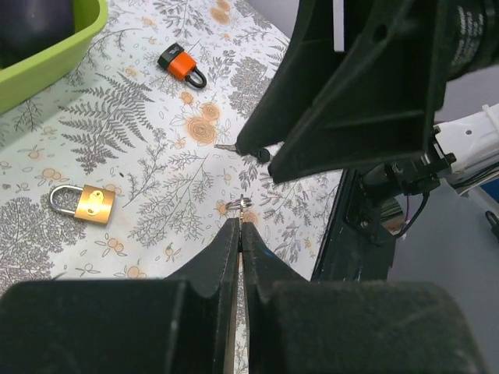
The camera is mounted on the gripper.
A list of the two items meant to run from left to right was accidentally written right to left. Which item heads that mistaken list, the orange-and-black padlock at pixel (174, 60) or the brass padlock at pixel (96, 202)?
The orange-and-black padlock
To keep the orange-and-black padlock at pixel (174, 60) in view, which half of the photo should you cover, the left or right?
Right
